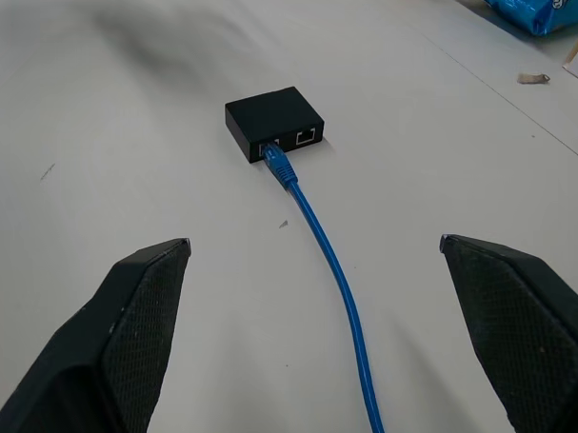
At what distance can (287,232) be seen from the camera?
21.2 cm

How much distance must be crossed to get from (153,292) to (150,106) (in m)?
0.234

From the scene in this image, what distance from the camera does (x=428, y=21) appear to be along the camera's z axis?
0.384m

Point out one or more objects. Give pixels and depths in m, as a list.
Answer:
- box [271, 124]: 0.244 m

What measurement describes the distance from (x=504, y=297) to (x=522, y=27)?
401 millimetres

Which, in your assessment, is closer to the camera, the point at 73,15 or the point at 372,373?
the point at 372,373

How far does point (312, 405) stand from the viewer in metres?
0.153

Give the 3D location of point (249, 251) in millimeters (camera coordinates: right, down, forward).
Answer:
(-21, 19, 203)

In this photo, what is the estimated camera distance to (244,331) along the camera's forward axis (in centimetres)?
16.9

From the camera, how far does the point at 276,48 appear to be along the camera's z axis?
33.2 cm

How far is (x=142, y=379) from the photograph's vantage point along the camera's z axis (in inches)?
2.67

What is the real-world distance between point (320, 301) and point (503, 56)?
308 mm

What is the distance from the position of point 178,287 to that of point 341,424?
3.88 inches

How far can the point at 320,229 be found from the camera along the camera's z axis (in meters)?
0.211

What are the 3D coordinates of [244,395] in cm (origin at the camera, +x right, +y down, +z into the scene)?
(-1.8, 7.2, 15.0)

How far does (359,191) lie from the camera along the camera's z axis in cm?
23.3

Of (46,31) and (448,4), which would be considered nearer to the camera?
(46,31)

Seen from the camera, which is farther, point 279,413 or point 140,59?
point 140,59
